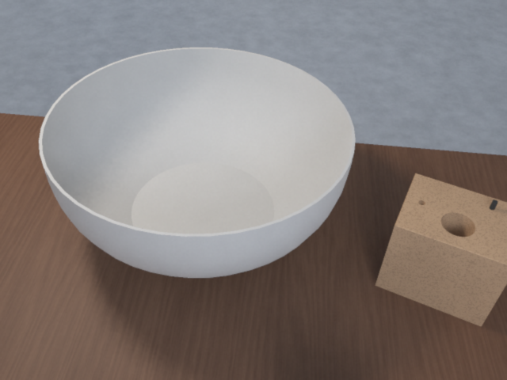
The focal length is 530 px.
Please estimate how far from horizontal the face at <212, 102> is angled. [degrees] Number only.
62
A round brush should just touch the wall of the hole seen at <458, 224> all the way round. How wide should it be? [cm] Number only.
2.5
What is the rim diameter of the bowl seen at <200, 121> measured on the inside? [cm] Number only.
23.9
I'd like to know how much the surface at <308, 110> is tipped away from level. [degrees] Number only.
77
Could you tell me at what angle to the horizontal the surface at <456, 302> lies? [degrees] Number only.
90
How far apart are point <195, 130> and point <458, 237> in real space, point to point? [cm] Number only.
27.6
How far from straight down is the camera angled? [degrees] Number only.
47
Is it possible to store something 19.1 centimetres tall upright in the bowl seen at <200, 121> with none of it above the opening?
no
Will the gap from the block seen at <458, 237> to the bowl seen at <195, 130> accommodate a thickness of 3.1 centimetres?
yes
